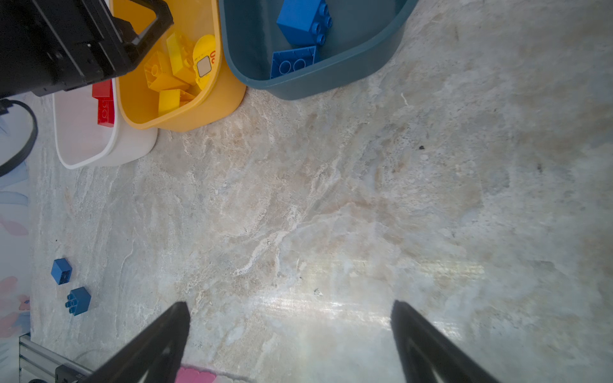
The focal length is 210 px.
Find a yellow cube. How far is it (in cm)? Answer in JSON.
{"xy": [158, 69], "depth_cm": 26.8}
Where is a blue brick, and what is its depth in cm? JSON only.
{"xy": [303, 20], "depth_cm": 20.0}
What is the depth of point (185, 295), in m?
0.31
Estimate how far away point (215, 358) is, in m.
0.28
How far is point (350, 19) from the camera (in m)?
0.21
